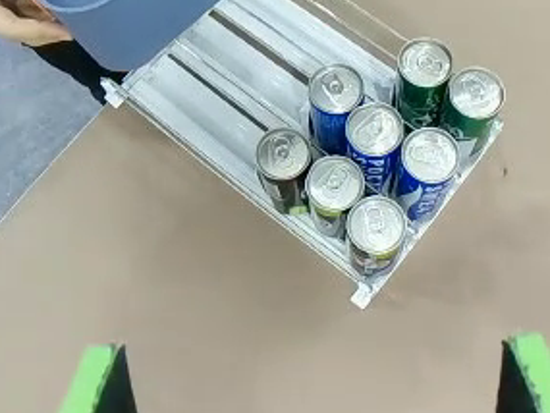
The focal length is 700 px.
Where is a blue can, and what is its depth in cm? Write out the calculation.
Location: (377, 130)
Opposite edges: (348, 148), (400, 148)
Size in the image = 400 - 348 = 52 px
True size ≈ 4.5 cm
Depth = focal length * true size / size in the image = 700 * 4.5 / 52 = 60.6 cm
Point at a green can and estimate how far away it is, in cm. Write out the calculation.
Location: (423, 64)
Opposite edges: (399, 81), (447, 84)
Size in the image = sqrt((447 - 399)^2 + (84 - 81)^2) = 48 px
True size ≈ 4.4 cm
Depth = focal length * true size / size in the image = 700 * 4.4 / 48 = 64.2 cm
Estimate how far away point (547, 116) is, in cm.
75.6
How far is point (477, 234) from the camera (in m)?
0.712
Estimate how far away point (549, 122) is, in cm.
75.4
